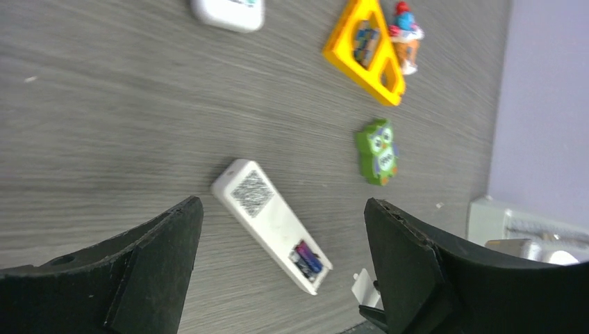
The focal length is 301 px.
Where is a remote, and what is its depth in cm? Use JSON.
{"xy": [267, 223], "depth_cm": 23.5}
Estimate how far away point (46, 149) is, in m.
0.157
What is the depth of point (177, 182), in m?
0.206
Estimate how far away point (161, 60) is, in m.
0.192
